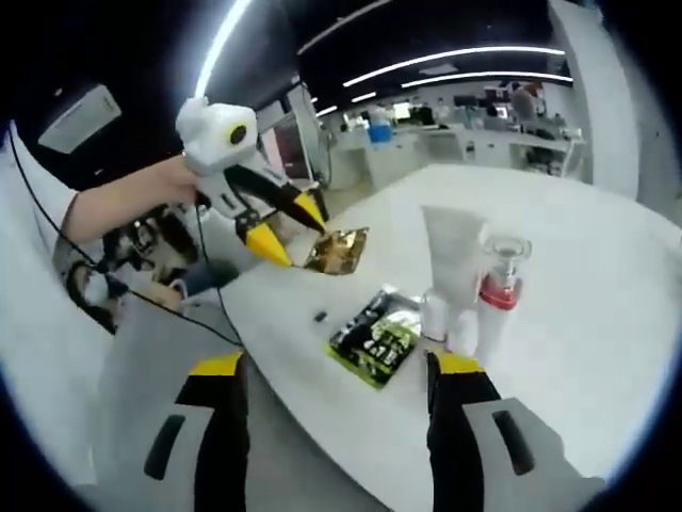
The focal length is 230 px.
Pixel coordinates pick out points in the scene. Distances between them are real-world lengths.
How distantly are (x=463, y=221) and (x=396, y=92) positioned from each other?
4.990 m

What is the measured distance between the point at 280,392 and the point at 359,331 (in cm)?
14.9

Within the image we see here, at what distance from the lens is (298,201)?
9.47 inches

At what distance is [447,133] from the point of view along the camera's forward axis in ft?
5.255

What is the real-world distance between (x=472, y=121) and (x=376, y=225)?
160.12 inches

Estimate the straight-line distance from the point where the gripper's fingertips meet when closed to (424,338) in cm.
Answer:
10.6

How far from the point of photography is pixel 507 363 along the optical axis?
19.8 centimetres

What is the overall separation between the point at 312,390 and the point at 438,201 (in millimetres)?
644

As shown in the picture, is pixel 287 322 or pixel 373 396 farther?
pixel 287 322

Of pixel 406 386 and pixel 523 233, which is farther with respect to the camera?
pixel 523 233

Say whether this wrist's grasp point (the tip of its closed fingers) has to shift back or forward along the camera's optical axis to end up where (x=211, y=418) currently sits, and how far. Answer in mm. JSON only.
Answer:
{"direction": "back", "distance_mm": 74}

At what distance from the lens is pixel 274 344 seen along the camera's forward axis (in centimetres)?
35.5

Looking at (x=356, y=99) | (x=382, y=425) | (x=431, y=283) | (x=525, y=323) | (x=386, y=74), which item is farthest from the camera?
(x=356, y=99)

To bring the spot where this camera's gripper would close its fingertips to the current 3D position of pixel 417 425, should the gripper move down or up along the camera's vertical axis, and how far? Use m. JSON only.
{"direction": "down", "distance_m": 0.126}

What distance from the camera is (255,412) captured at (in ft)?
0.804

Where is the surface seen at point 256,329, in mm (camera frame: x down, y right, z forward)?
(137, -156, 399)

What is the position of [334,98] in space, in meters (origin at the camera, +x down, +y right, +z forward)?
(-3.447, -0.076, 4.031)

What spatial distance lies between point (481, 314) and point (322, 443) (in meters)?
0.218

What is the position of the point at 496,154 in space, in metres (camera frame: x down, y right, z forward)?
(-1.023, 1.569, 1.656)

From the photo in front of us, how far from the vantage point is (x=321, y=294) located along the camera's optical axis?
436mm

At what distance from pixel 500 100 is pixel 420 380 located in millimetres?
4655

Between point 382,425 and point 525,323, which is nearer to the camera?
point 382,425

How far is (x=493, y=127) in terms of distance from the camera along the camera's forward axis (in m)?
2.704

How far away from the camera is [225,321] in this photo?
0.446 m

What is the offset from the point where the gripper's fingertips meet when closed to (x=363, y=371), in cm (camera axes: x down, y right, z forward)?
(9.3, 2.3, 13.9)

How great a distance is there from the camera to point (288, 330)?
376 mm

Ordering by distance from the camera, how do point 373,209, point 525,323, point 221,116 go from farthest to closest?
point 373,209
point 525,323
point 221,116
